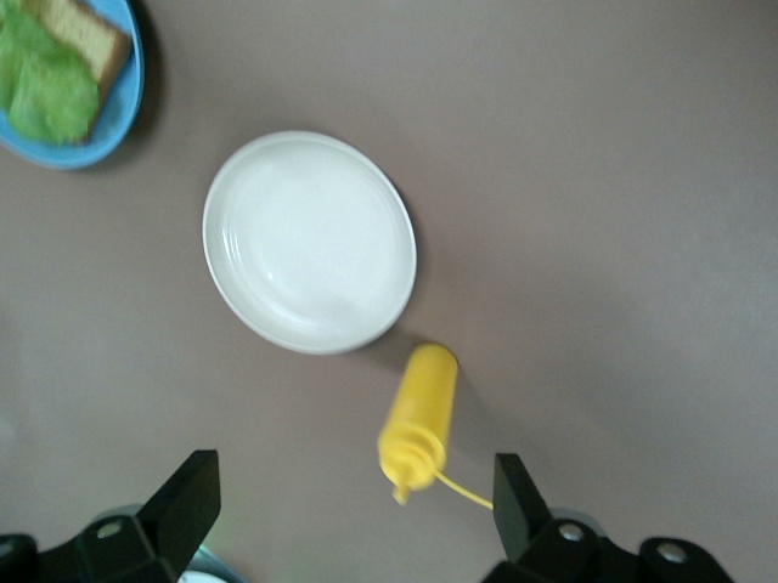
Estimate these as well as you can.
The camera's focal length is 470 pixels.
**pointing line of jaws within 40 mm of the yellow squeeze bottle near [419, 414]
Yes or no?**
no

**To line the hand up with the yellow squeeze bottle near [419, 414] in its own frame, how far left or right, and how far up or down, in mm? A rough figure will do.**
33 mm right, 51 mm down

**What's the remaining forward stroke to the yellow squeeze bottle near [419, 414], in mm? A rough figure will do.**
about 178 mm

